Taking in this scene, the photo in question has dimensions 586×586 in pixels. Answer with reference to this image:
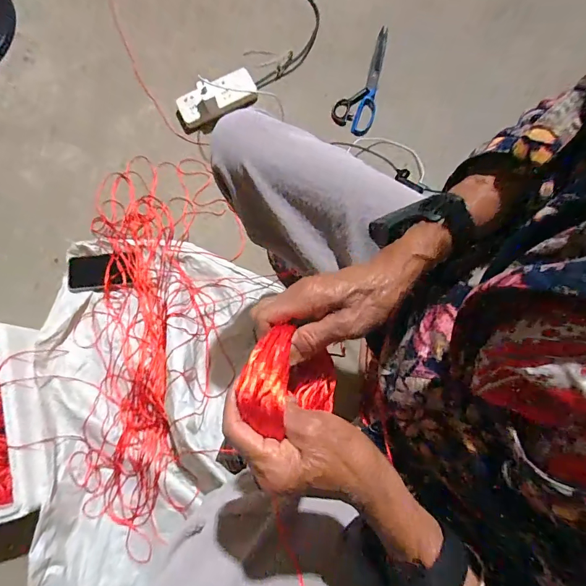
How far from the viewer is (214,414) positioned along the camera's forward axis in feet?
2.561

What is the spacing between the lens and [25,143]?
0.968 m

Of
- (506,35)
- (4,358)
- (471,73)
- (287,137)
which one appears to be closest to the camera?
(287,137)

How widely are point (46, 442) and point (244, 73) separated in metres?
0.909

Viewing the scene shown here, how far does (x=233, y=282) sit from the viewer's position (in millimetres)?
858

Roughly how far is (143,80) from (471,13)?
0.828 m

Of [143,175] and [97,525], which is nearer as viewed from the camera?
[97,525]

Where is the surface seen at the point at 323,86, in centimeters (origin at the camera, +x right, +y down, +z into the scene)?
(8.0, -54.0, 101.8)

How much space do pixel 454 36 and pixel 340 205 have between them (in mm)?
902

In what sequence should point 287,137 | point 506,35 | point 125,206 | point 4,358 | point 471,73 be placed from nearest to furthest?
1. point 287,137
2. point 4,358
3. point 125,206
4. point 506,35
5. point 471,73

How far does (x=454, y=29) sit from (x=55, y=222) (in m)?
1.112

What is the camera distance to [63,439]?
0.757m

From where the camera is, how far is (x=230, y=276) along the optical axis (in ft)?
2.828

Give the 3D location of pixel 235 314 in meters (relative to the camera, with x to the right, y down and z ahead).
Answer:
(-0.127, 0.047, 0.853)

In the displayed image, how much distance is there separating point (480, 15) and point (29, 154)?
1163mm

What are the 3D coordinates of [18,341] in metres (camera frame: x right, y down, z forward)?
(-0.519, 0.092, 0.736)

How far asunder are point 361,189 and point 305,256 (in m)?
0.101

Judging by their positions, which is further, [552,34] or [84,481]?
[552,34]

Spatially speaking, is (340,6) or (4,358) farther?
(340,6)

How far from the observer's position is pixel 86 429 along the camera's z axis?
2.578 feet

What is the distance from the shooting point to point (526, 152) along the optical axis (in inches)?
11.77

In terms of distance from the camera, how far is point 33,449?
27.18 inches

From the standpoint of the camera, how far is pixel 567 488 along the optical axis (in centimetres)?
19.0
